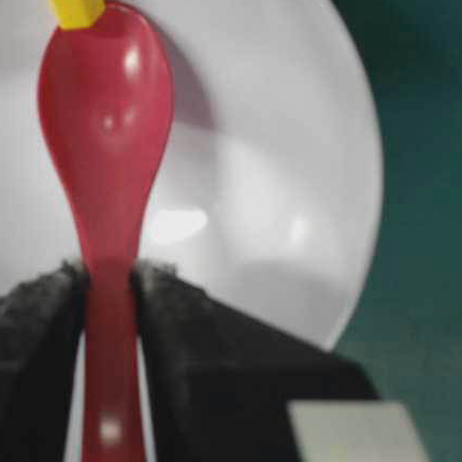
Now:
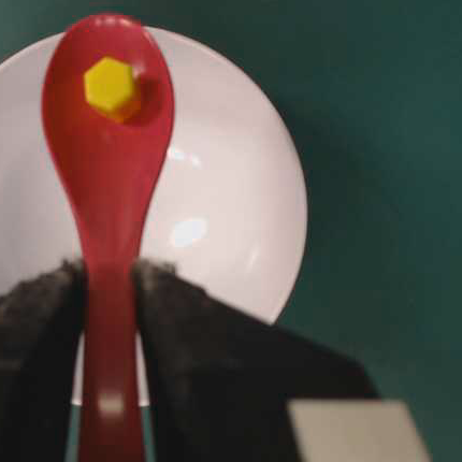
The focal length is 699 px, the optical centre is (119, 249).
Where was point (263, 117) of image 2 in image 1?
[314, 16]
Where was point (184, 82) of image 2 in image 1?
out of view
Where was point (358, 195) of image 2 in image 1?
[453, 115]
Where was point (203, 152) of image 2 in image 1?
[215, 56]
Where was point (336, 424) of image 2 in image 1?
on the gripper
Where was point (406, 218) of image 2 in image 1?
out of view
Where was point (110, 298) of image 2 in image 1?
moved
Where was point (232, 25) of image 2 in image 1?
out of view
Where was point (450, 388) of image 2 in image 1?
out of view
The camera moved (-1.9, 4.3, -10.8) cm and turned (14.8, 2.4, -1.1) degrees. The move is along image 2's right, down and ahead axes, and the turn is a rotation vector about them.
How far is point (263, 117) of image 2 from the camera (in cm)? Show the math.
Same point in image 1: (314, 16)
Lens distortion: small
Without the rotation = (314, 16) rotated by (-14.8, -2.4, 1.1) degrees = (277, 209)
Disparity in y = 209 - 117 = 92 px
Pixels from centre = 209 - 249 = -40 px
Depth = (focal length * move down - pixels from centre * move ahead) / disparity = (699 * 4.3 - (-40) * (-10.8)) / 92 = (3005.7 - 432) / 92 = 2573.7 / 92 = 28.0 cm
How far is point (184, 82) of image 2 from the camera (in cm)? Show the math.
Same point in image 1: out of view, so can't triangulate
Estimated depth ≈ 30.4 cm
